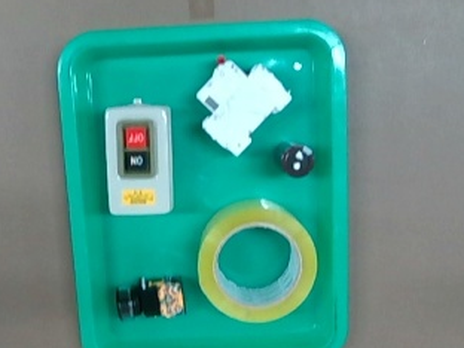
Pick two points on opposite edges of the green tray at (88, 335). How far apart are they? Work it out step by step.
True size ~ 26.6 cm
Opposite edges: (67, 203), (349, 190)
Apparent size = sqrt((349 - 67)**2 + (203 - 190)**2) = 282 px
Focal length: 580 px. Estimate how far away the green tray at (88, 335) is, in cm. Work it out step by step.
Distance = focal length * true size / apparent size = 580 * 26.6 / 282 = 54.7 cm
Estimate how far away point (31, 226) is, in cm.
58.0
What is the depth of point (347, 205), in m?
0.546
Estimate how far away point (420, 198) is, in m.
0.570
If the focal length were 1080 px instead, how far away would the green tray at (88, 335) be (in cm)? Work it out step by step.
Distance = focal length * true size / apparent size = 1080 * 26.6 / 282 = 101.9 cm
